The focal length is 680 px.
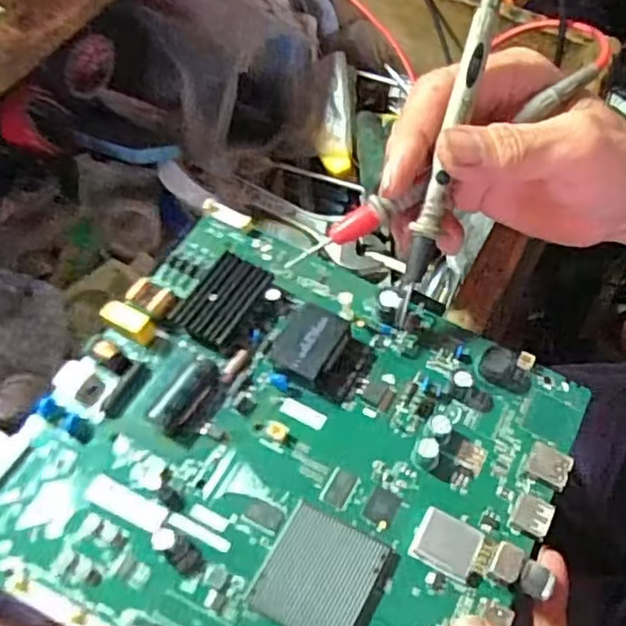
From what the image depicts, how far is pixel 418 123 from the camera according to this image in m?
0.256

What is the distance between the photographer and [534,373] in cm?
29.0

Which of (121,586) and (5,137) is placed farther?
(5,137)

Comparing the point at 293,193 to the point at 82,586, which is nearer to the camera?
the point at 82,586

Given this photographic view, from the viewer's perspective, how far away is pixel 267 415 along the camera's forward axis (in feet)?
0.947

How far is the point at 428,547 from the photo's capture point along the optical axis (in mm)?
257

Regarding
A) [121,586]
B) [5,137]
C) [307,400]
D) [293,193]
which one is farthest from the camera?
[293,193]

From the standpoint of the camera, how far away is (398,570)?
0.845 ft

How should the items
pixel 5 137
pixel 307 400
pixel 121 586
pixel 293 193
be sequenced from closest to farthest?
pixel 121 586
pixel 307 400
pixel 5 137
pixel 293 193

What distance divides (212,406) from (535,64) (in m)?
0.195

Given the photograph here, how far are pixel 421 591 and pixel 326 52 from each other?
1.222ft

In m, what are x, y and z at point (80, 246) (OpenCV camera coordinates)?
(-0.128, -0.039, 0.429)

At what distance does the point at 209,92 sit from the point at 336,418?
0.879 feet

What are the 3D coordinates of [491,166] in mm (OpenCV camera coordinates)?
(68, -55, 243)

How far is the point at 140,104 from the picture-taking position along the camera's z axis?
1.506 feet

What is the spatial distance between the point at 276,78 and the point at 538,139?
0.246 meters

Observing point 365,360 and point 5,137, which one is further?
point 5,137

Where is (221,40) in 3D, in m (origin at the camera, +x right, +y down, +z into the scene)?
(-0.054, -0.176, 0.454)

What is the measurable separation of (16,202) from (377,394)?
240 mm

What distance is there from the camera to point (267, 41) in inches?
17.31

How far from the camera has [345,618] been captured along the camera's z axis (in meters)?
0.251

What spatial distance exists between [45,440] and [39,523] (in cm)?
3.1

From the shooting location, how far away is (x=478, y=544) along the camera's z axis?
257 mm
